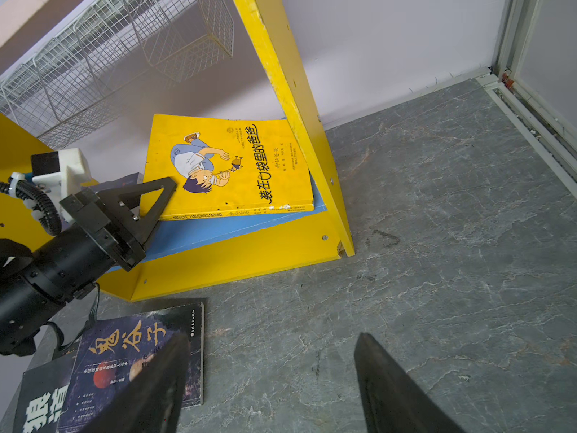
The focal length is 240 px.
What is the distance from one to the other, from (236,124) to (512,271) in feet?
1.292

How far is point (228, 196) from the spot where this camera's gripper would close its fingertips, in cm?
20.9

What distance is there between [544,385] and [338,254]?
24.4cm

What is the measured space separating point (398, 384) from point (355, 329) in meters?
0.306

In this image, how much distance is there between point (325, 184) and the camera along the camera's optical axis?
27.0 centimetres

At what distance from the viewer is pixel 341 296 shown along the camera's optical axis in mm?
382

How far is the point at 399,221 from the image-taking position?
1.340 feet

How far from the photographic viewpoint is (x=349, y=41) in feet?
1.527

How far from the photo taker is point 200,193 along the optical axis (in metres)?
0.278

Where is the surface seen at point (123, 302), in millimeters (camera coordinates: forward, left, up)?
(550, 388, -189)

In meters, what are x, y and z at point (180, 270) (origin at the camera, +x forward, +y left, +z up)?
(0.519, 0.237, -0.111)

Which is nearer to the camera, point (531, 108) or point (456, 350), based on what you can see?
point (456, 350)

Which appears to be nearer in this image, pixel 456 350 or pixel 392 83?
pixel 456 350

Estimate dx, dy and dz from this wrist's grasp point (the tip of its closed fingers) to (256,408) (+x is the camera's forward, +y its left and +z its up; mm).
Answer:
(252, 38, -205)

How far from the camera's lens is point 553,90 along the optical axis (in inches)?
16.47

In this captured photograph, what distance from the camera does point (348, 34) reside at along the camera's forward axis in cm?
45.6

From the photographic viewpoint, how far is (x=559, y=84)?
1.337 ft

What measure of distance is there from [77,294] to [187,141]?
196mm

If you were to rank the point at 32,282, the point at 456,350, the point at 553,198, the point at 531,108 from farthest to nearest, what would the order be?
the point at 531,108 → the point at 553,198 → the point at 456,350 → the point at 32,282

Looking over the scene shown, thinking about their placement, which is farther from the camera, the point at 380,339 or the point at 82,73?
the point at 82,73

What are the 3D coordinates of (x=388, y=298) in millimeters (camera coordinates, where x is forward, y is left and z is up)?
(358, -140, -107)

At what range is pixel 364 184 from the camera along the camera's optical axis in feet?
1.538

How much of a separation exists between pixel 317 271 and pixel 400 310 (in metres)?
0.128

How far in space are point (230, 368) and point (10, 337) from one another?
0.275m

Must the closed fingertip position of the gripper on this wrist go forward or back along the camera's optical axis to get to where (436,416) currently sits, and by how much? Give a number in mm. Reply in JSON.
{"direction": "back", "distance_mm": 32}

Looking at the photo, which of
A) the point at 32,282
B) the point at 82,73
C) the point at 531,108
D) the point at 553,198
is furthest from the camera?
the point at 82,73

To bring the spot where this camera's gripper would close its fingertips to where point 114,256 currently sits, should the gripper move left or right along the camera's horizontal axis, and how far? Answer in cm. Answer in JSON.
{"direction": "left", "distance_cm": 15.6}
